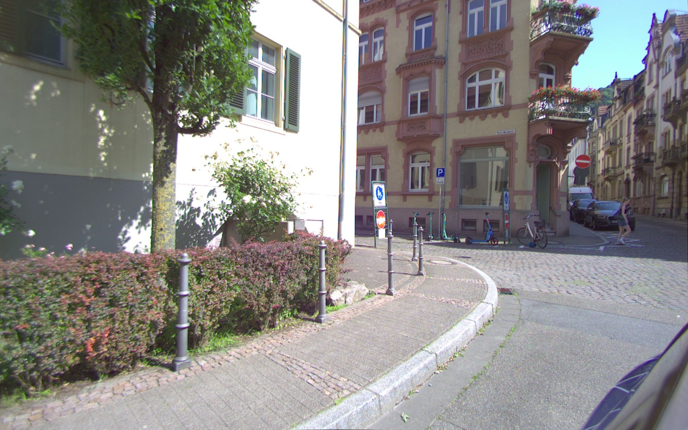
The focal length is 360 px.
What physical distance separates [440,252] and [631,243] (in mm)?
8413

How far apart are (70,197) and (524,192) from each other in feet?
52.0

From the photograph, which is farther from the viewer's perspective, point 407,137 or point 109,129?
point 407,137

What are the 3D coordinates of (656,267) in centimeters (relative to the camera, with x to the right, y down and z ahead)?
(761, 131, 853)

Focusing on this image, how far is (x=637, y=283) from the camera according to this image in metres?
6.73

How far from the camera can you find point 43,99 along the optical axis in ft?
15.6

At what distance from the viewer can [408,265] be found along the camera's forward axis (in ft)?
25.2

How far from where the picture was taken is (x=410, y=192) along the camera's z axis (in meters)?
18.5

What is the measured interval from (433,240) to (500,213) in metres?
3.49

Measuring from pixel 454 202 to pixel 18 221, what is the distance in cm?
1600

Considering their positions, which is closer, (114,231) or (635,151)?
(114,231)

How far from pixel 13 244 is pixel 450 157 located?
643 inches

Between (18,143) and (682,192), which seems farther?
(682,192)

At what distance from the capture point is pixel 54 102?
16.0ft

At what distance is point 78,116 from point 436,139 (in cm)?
1553

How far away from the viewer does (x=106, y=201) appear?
540cm

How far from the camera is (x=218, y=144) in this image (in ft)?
20.3

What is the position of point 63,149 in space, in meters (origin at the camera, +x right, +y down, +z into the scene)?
(-3.85, -0.82, 4.98)

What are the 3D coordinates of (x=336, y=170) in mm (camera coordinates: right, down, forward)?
(-73, -1100, 10081)

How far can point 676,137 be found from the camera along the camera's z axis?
28378 mm

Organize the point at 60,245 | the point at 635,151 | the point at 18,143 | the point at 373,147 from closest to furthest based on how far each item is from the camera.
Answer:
the point at 18,143
the point at 60,245
the point at 373,147
the point at 635,151

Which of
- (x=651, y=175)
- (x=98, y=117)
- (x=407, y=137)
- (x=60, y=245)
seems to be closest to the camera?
(x=60, y=245)

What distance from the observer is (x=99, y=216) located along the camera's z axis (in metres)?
5.34
